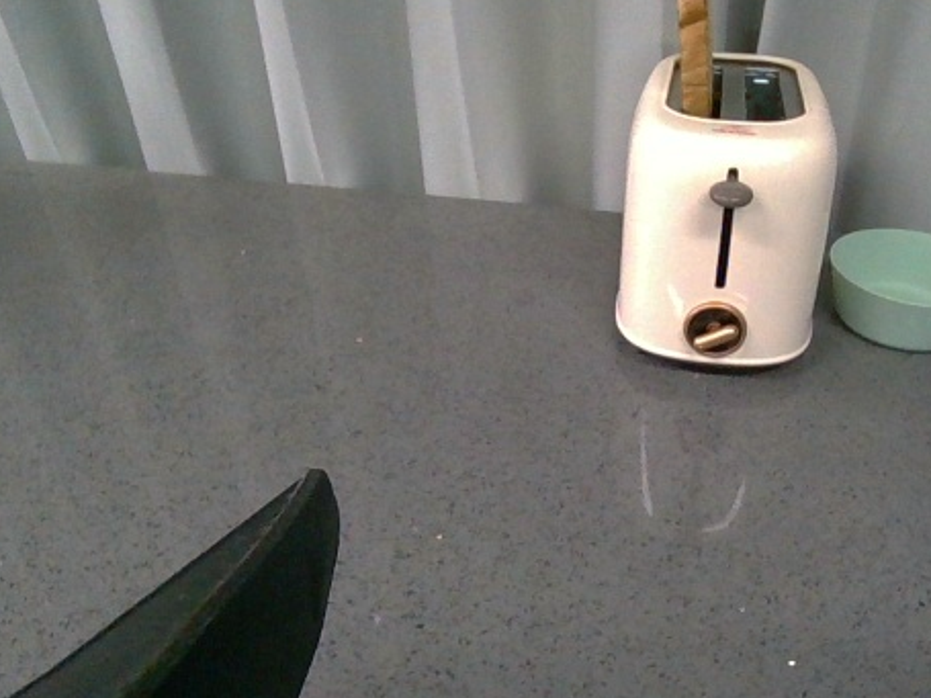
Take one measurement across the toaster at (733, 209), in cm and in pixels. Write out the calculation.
Physical span ≈ 12.5 cm
Opposite edges: (624, 200), (830, 218)
Span in the image = √((830 - 624)² + (218 - 200)²) = 207 px
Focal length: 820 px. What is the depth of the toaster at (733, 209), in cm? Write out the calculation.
Distance from the camera = focal length · physical span / span in the image = 820 · 12.5 / 207 = 49.5 cm
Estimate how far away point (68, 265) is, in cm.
68.3
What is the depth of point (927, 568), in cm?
40.7
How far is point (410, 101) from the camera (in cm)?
76.1
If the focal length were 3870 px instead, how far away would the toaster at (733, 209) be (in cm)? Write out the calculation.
Distance from the camera = focal length · physical span / span in the image = 3870 · 12.5 / 207 = 233.7 cm
